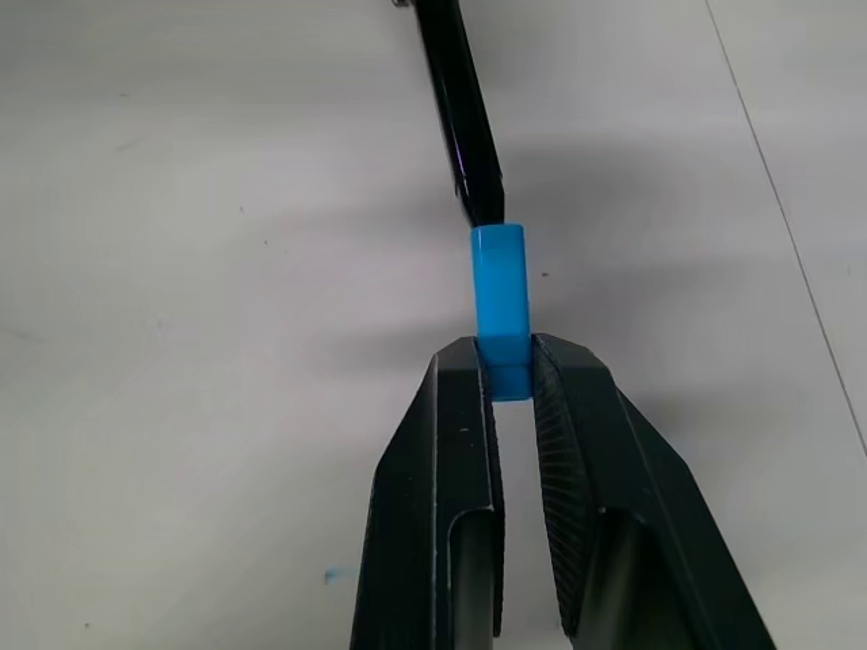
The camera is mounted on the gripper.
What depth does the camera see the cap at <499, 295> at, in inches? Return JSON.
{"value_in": 4}
